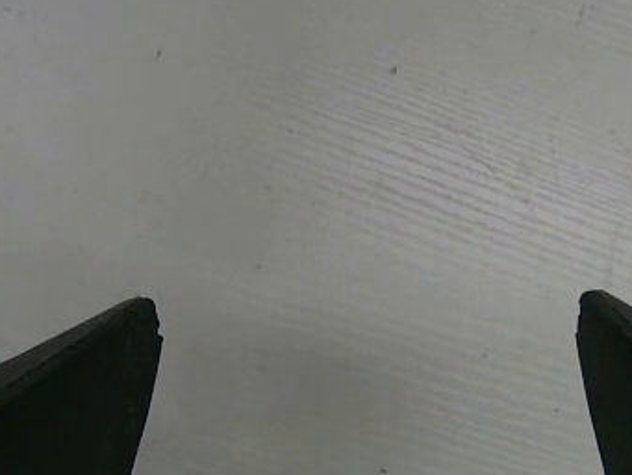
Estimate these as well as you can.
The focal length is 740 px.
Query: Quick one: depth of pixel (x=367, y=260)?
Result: 27.0 centimeters
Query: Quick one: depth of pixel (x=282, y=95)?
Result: 27.3 centimeters
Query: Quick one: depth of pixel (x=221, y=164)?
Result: 27.3 centimeters
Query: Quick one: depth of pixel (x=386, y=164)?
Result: 27.1 centimeters
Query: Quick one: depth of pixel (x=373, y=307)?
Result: 26.9 centimeters
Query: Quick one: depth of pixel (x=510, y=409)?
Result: 26.5 centimeters
